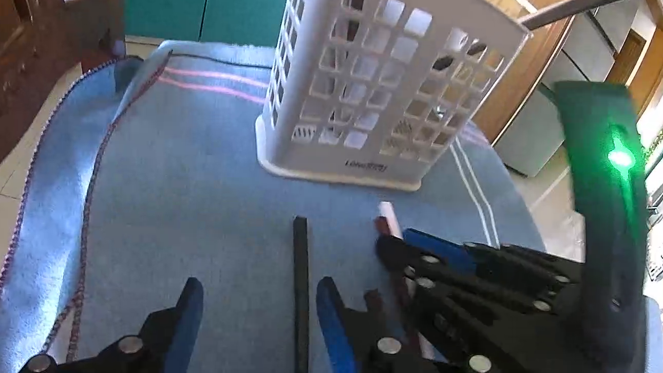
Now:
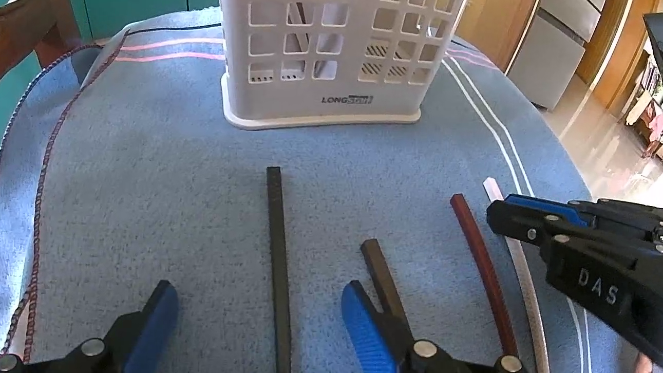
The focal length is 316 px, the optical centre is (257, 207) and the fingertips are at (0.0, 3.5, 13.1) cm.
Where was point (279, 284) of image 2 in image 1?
[301, 321]
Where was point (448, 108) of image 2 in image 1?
[445, 182]
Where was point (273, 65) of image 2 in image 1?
[316, 128]
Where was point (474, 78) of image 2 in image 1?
[470, 156]
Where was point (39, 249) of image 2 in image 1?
[86, 259]
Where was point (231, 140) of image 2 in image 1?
[263, 183]
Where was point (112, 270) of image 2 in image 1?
[157, 288]
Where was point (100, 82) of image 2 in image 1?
[146, 101]
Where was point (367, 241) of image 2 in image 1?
[371, 291]
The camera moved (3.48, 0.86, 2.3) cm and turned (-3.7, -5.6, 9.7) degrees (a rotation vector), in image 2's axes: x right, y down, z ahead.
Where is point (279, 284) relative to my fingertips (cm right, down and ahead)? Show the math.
In image 1: (301, 321)
Lens distortion: small
With the camera's turn undone = (301, 321) rotated by (3.7, 5.6, -9.7) degrees = (349, 289)
Shift in x = 349 − 279 = 70 px
Pixels from centre = 349 − 257 = 92 px
Depth = (focal length × move right − pixels from centre × move ahead) ÷ shift = (316 × 3.48 − 92 × 2.3) ÷ 70 = (1099.68 − 211.6) ÷ 70 = 888.08 ÷ 70 = 12.7 cm
Right of the camera = (x − centre x) × depth ÷ focal length = (279 − 257) × 12.7 ÷ 316 = 0.9 cm
Down from the camera = (y − centre y) × depth ÷ focal length = (284 − 207) × 12.7 ÷ 316 = 3.1 cm
Offset = (right, down, depth) − fingertips = (0.9, 3.1, 12.7) − (0.0, 3.5, 13.1) = (0.9, -0.4, -0.4) cm
If I closed now, would that point be between the fingertips? yes
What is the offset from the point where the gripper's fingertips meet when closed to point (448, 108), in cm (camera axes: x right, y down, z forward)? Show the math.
In image 1: (445, 182)
Lens distortion: too large to triangulate
Estimated depth ≈ 20.0 cm
Right of the camera ≈ 14.5 cm
Down from the camera ≈ -7.5 cm
Offset = (right, down, depth) − fingertips = (14.5, -7.5, 20.0) − (0.0, 3.5, 13.1) = (14.5, -11.0, 6.9) cm
If I closed now, would that point be between the fingertips? no
